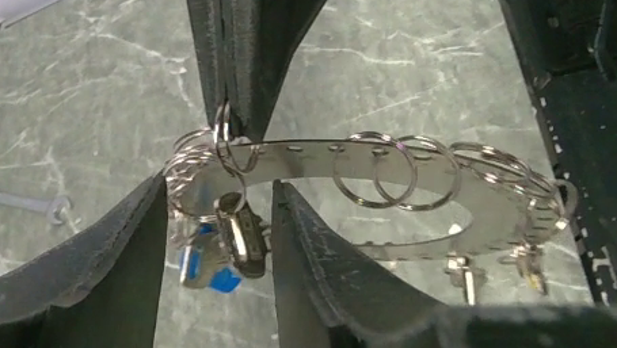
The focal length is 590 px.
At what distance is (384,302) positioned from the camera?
7.8cm

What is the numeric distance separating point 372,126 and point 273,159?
354 mm

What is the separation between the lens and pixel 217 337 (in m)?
0.491

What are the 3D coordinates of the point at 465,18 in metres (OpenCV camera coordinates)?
(0.131, -0.132, 0.500)

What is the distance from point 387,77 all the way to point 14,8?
25.45 inches

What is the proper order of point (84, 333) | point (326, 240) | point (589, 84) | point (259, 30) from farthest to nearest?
point (589, 84) > point (259, 30) > point (326, 240) > point (84, 333)

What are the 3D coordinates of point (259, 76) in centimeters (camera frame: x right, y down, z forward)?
(-1.2, -2.4, 14.4)

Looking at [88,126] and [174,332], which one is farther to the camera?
[88,126]

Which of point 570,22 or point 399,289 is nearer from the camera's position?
point 399,289

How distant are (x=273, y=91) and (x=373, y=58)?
38.6cm

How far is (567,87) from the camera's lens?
442mm

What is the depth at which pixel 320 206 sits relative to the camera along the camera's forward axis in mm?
493

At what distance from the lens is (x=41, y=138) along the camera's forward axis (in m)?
0.677

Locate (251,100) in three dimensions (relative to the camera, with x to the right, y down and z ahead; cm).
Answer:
(-1.4, -1.8, 14.5)

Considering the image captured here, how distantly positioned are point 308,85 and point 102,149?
24.9 cm

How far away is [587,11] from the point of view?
17.56 inches

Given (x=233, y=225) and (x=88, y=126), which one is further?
(x=88, y=126)

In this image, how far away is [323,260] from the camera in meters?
0.095

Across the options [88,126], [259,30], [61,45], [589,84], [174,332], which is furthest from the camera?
[61,45]

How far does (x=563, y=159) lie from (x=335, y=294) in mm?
390

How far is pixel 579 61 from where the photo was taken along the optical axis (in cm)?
44.0

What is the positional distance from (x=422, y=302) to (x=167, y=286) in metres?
0.479

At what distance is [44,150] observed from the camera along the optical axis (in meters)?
0.669
